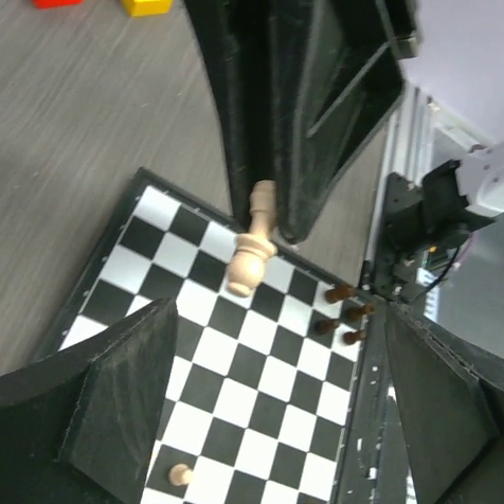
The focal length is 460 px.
If you number the objects in this photo along a horizontal line so that the toppled pawn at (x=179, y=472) gets a smaller number than the dozen pale beige wooden chessmen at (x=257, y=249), do you start counting from the right or left? left
If the toppled pawn were spun around to face directly away from the dozen pale beige wooden chessmen, which side of the picture would it be facing, right or left? left
If the gripper traveled in a straight line from the camera to each object, which trip would be longer, the toppled pawn or the dozen pale beige wooden chessmen? the toppled pawn
If this were one lens of a stereo pair, which would show the larger disparity between left and right images: the toppled pawn or the dozen pale beige wooden chessmen? the dozen pale beige wooden chessmen
